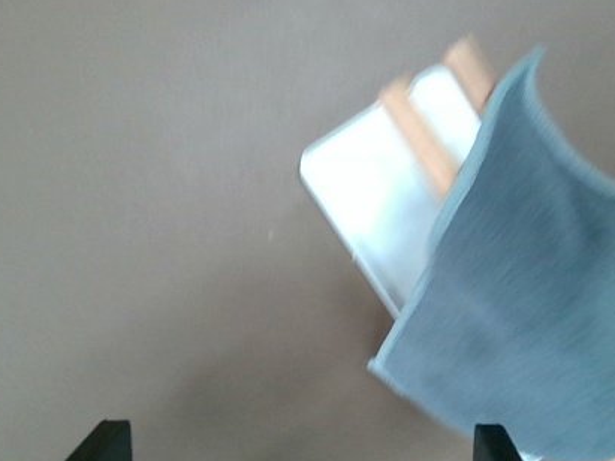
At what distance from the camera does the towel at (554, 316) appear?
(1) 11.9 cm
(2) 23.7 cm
(2) 23.7 cm
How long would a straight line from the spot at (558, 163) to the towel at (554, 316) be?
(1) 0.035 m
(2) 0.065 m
(2) 0.065 m
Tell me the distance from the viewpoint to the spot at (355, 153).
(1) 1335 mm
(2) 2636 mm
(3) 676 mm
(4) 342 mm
(4) 342 mm
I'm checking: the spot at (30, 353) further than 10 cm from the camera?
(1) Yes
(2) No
(1) Yes
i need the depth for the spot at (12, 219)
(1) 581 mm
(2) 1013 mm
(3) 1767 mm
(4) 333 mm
(4) 333 mm
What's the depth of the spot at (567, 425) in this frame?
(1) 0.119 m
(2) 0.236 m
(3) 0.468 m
(2) 0.236 m
